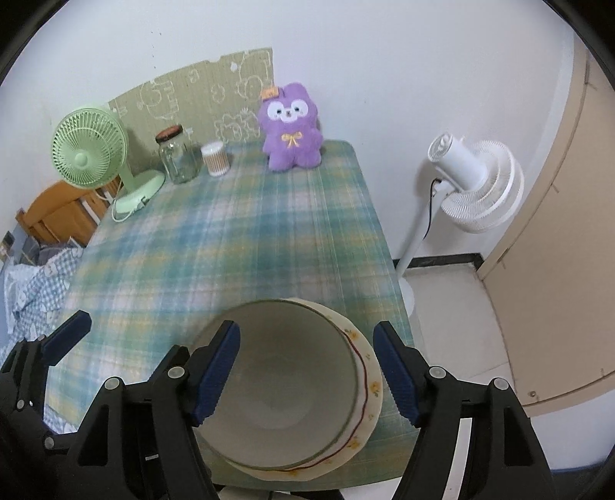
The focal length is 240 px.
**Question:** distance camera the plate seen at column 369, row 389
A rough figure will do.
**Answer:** 20cm

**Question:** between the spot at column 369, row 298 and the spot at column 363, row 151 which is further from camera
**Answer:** The spot at column 363, row 151

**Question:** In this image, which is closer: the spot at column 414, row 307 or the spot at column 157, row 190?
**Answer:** The spot at column 157, row 190

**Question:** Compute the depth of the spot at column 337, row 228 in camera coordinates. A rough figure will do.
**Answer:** 39cm

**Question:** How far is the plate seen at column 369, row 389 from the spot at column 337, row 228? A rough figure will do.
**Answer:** 26cm

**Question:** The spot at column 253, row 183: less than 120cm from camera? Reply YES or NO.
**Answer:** YES

